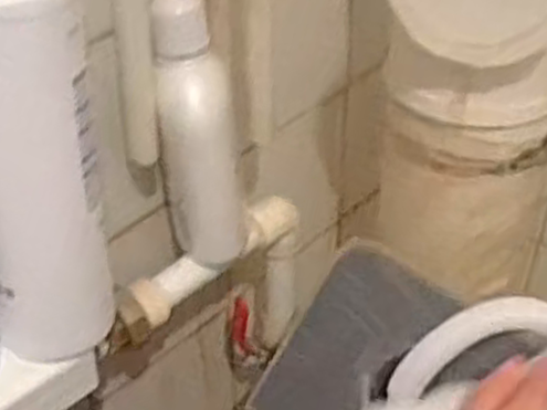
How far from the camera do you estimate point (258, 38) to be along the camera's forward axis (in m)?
0.536

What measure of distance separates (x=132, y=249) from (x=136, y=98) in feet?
0.493

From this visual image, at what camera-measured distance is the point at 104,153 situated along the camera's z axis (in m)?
0.572

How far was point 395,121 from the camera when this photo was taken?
59.1 centimetres

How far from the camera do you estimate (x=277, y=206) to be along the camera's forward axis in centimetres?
62.4

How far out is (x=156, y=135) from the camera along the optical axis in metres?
0.540

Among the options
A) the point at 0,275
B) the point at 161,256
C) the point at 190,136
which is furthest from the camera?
the point at 161,256

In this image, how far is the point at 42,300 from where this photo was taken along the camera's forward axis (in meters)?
0.476

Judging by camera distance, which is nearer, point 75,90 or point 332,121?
point 75,90

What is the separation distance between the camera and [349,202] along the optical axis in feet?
2.837

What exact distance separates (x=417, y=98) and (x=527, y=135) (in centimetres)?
7.3

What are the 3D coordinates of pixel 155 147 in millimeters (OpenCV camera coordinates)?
(-75, -37, 544)

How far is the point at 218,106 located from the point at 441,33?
0.140m

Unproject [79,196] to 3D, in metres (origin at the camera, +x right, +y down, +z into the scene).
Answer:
(-0.103, -0.005, 0.449)

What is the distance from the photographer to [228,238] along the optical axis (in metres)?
0.581

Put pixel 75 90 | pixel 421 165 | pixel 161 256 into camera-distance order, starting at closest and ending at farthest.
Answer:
1. pixel 75 90
2. pixel 421 165
3. pixel 161 256

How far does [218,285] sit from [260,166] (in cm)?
11.4

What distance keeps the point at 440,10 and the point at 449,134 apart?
9.7 cm

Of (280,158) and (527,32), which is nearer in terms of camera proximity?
(527,32)

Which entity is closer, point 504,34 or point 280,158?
point 504,34

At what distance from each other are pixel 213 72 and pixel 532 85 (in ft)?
0.637

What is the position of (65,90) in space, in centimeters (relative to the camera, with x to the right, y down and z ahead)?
(-10.1, -5.6, 41.3)

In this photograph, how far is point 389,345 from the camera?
0.511 m
